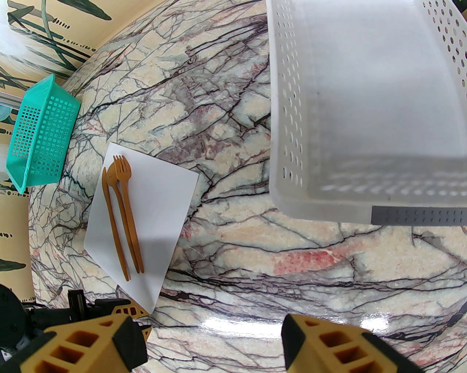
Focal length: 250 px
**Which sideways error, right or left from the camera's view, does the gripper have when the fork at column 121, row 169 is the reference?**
right

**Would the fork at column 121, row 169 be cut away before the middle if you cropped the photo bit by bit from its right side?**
no

